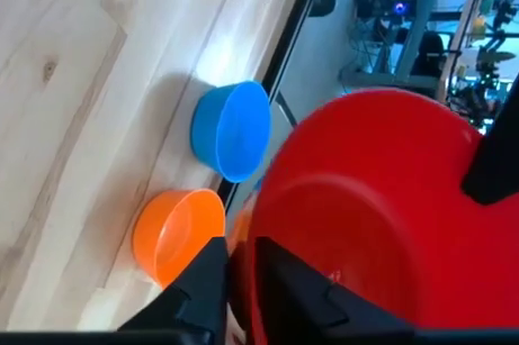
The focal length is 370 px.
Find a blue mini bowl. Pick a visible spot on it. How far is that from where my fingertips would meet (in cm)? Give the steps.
Where the fingertips would meet: pixel (250, 257), depth ≈ 10.9 cm
Blue mini bowl: pixel (230, 159), depth ≈ 46.2 cm
Ahead = object depth - fingertip depth = 46.2 - 10.9 = 35.3 cm
Right of the fingertips ≈ 0.9 cm
Down from the fingertips ≈ -6.4 cm
Total distance = √(ahead² + right² + down²) = √(35.3² + 0.9² + (-6.4)²) = 35.9 cm
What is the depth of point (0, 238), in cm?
27.1
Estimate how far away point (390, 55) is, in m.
3.43
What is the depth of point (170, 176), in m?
0.41
